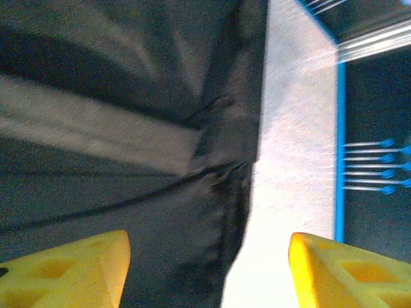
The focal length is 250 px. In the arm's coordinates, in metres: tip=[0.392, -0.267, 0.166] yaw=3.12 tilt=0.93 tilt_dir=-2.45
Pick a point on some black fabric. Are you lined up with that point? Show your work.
Black fabric: at (128, 96)
Where the gripper would land if it went straight down: (100, 213)
Error right in the image ~ 0.002 m
Error up in the image ~ 0.074 m
Image right, in the arm's axes = (cos(yaw), sin(yaw)) = (cos(3.12), sin(3.12)) = (-1.000, 0.022)
Image up, in the arm's axes = (-sin(yaw), cos(yaw)) = (-0.022, -1.000)
Move = error right * image right + error up * image up = 0.002 * (-1.000, 0.022) + 0.074 * (-0.022, -1.000) = (-0.004, -0.074) m
Goal = tip + move = (0.392, -0.267) + (-0.004, -0.074) = (0.388, -0.341) m
Distance to move = sqrt((-0.004)**2 + (-0.074)**2) = 0.074 m
Lined up (within 0.02 m)? 0.074 >= 0.02, so no
